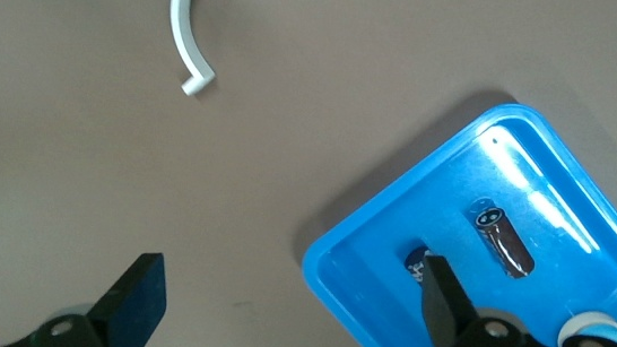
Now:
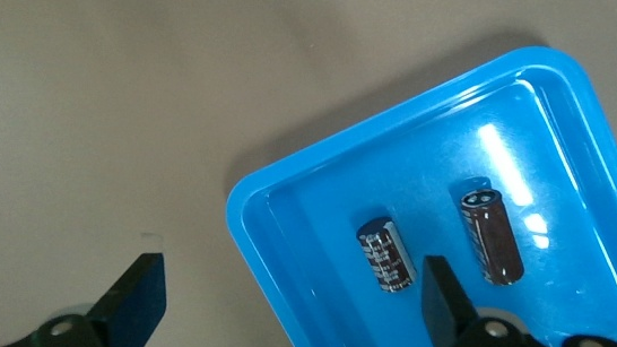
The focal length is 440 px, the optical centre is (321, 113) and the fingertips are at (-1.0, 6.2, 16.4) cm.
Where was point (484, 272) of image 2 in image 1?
[506, 271]
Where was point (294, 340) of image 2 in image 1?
out of view
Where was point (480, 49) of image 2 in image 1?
[463, 110]
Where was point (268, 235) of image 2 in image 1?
[338, 282]
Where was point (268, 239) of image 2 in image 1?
[338, 285]
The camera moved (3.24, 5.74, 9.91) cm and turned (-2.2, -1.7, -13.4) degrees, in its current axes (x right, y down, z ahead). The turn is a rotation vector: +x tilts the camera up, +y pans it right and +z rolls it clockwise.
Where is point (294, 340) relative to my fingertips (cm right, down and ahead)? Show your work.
In image 1: out of view, so can't triangulate
Depth by eye ≈ 33.2 cm
Right of the camera ≈ -2.0 cm
Down from the camera ≈ 17.3 cm
Offset = (right, down, depth) - fingertips = (-2.0, 17.3, 33.2) - (-1.0, 6.2, 16.4) = (-1.0, 11.1, 16.8) cm
Between the fingers? no
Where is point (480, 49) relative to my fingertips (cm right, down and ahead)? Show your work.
In image 1: (463, 110)
Lens distortion: small
Corrected for the turn = (463, 110) rotated by (2.2, 1.7, 13.4) degrees = (476, 128)
Disparity in y = 128 - 49 = 79 px
Pixels from centre = 128 - 113 = 15 px
Depth = (focal length · move down - pixels from centre · move ahead) / disparity = (440 · 5.74 - 15 · 9.91) / 79 = (2525.6 - 148.65) / 79 = 2376.95 / 79 = 30.1 cm
Right of the camera = (x - centre x) · depth / focal length = (480 - 321) · 30.1 / 440 = 10.9 cm
Down from the camera = (y - centre y) · depth / focal length = (49 - 113) · 30.1 / 440 = -4.4 cm
Offset = (right, down, depth) - fingertips = (10.9, -4.4, 30.1) - (-1.0, 6.2, 16.4) = (11.9, -10.6, 13.7) cm
Between the fingers? no
